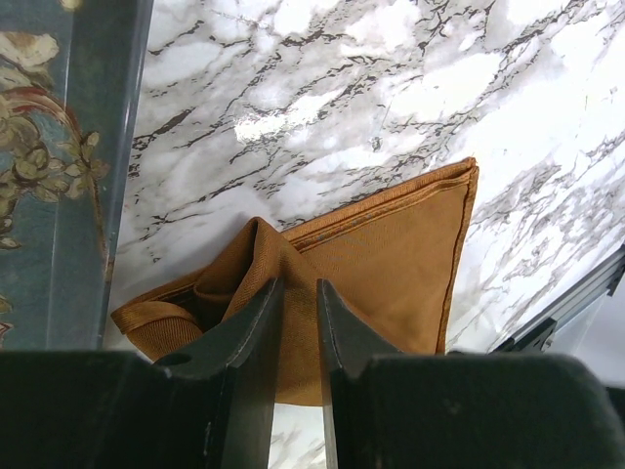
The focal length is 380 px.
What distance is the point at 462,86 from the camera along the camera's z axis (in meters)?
0.18

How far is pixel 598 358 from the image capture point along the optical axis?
0.67 metres

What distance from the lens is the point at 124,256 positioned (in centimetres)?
12.2

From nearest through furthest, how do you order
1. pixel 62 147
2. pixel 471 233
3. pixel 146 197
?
pixel 62 147 < pixel 146 197 < pixel 471 233

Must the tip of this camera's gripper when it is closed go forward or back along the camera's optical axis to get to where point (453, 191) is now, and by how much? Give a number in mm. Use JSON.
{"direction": "forward", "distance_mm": 64}

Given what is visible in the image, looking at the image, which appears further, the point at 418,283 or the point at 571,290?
the point at 571,290

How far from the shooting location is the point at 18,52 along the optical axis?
0.270ft

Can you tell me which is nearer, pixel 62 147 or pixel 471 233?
pixel 62 147

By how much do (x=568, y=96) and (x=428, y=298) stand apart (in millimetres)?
161

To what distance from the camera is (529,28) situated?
191mm

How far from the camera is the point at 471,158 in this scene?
21.2cm

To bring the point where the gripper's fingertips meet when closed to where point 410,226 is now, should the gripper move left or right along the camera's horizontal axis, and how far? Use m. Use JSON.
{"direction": "right", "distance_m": 0.057}

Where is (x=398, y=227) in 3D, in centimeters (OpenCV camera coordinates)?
(4.3, -0.6, 19.8)

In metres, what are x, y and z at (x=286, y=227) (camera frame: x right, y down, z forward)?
(-0.012, -0.005, 0.156)

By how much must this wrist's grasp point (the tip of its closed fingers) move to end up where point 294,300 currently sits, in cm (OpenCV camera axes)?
(-0.2, 0.6, 0.7)

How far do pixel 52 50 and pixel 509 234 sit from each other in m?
0.29

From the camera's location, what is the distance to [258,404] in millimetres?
88

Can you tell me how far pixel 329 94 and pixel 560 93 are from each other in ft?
0.60

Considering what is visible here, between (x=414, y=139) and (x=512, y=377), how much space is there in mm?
159

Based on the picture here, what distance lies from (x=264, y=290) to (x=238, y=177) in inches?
1.58

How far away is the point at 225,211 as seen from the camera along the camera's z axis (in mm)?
136

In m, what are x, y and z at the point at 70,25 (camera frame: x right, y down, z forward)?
(-0.055, -0.048, 0.085)

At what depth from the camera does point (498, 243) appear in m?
0.29

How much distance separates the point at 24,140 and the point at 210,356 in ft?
0.23

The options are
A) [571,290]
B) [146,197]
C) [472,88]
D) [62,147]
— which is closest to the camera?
[62,147]

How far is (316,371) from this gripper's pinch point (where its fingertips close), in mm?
44

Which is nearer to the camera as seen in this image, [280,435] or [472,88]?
[472,88]
